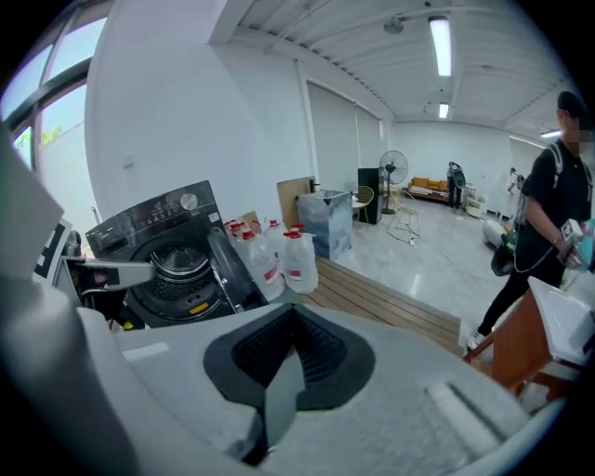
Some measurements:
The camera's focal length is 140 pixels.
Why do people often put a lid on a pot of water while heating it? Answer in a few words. So it boils faster
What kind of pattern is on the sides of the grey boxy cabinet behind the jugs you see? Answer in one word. Marbled
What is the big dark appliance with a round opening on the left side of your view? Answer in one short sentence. It is a front-loading washing machine.
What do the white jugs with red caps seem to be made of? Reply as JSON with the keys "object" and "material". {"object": "jugs", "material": "plastic"}
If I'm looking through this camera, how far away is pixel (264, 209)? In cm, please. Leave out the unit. 149
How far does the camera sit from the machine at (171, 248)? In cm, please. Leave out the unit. 44
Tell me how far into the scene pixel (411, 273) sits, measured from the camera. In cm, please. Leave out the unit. 125
